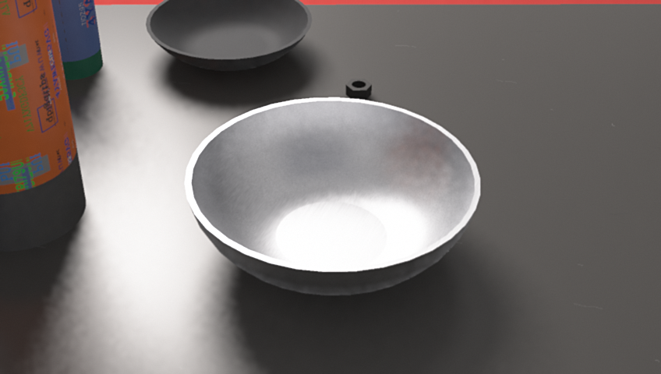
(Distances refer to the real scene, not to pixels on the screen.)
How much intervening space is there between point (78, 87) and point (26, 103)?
194 mm

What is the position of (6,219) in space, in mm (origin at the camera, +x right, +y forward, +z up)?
(-177, 517, -18)

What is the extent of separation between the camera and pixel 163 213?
56.0 cm

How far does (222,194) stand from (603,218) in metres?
0.226

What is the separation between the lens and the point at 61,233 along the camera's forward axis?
1.776 feet

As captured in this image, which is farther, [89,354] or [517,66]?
[517,66]

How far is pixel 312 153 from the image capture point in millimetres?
580

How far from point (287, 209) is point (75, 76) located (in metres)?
0.223

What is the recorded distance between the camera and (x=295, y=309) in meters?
0.496

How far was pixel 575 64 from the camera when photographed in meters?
0.713

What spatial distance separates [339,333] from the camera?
1.582ft

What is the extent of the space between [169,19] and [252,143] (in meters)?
0.206

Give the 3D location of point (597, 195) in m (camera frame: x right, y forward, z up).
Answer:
(0.164, 0.581, -0.005)

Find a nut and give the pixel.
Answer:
(358, 89)

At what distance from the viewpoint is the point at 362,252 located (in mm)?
527

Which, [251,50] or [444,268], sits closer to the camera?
[444,268]

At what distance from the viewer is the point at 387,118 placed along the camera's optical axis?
1.878 feet

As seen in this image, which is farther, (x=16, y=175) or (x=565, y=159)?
(x=565, y=159)
